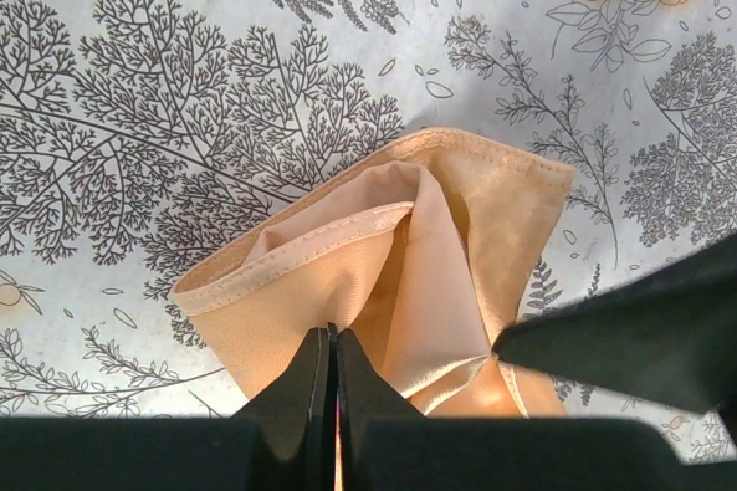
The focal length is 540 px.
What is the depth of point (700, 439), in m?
0.30
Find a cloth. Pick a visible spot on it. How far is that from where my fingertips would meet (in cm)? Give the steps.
Where the fingertips would meet: at (333, 334), depth ~ 14.9 cm
Cloth: at (399, 254), depth ~ 16.2 cm
Forward = object depth - fingertip depth = 16.2 - 14.9 = 1.3 cm
Right of the fingertips ~ 2.0 cm
Down from the fingertips ~ -2.3 cm
Distance = sqrt(forward**2 + right**2 + down**2) = sqrt(1.3**2 + 2.0**2 + (-2.3)**2) = 3.3 cm
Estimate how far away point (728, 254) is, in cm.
14.4
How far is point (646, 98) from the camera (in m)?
0.22
